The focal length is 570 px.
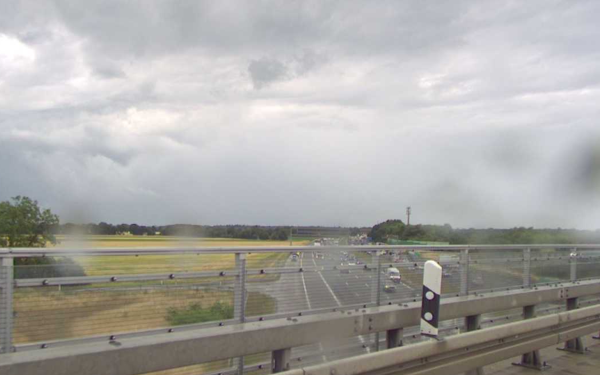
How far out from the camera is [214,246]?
4436mm

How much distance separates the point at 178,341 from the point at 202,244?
4056 centimetres

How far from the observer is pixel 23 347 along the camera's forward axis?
39.3 meters

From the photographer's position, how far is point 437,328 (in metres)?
7.11

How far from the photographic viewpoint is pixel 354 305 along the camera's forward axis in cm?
584

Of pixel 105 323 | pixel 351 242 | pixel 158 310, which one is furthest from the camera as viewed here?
pixel 158 310

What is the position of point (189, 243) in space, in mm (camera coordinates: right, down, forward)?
(-843, 412, 4249)

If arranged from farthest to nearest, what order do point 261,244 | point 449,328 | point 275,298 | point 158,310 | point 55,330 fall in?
point 275,298 → point 158,310 → point 55,330 → point 449,328 → point 261,244

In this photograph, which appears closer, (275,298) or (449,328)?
(449,328)

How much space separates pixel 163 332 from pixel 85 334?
706cm

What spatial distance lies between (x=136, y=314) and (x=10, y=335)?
1660cm

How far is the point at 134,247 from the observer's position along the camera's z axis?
12.9ft

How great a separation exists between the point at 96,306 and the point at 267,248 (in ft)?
223

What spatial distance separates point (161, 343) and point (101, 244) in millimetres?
40848

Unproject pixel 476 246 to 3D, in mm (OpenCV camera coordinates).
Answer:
(2285, 760, 7874)

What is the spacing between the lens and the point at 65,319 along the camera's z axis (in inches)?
2216

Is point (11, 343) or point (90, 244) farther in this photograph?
point (11, 343)

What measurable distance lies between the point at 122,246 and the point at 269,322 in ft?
171

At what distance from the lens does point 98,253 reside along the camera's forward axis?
149 inches

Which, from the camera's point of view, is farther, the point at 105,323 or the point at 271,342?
the point at 105,323

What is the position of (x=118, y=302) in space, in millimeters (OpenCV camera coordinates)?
(-23540, 14316, 70428)

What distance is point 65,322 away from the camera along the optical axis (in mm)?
54014

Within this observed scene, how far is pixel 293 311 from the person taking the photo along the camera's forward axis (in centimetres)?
517
